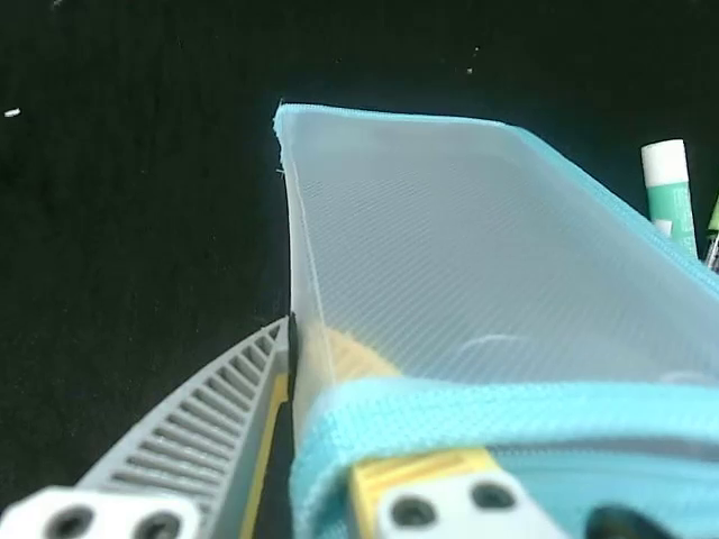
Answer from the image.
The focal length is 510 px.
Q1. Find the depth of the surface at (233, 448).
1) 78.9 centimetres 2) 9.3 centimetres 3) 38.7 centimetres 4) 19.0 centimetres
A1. 2

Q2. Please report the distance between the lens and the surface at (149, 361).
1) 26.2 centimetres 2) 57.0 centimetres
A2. 1

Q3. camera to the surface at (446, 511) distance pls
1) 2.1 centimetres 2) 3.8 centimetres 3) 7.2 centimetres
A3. 3

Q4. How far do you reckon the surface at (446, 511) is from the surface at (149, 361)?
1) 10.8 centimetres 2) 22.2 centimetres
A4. 2

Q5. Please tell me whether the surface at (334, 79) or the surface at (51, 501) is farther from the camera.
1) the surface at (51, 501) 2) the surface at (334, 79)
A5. 2

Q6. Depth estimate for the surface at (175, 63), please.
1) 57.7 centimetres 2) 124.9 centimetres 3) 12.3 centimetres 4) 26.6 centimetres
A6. 4

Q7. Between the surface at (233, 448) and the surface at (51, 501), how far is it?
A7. 3.0 centimetres

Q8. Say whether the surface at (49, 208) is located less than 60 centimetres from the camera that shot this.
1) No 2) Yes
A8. 2

